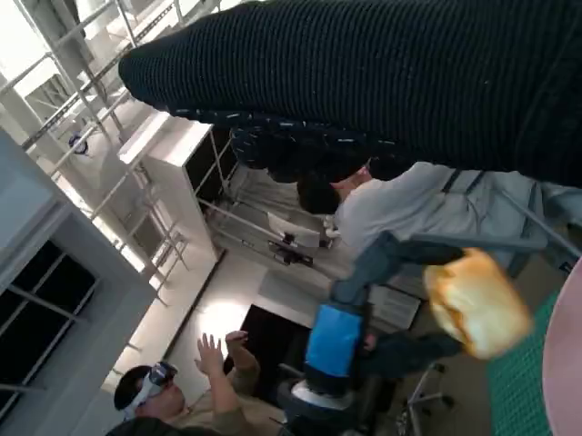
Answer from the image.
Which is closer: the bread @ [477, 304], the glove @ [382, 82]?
The glove.
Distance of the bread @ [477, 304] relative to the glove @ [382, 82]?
20.8 cm.
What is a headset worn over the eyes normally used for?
It is normally used to view virtual or remote scenes.
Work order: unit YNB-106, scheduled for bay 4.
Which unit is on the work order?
The work order is for unit YNB-106.
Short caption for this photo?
Robot gripper at work in a lab
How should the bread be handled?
Grip it gently so it doesn't get squashed or torn.
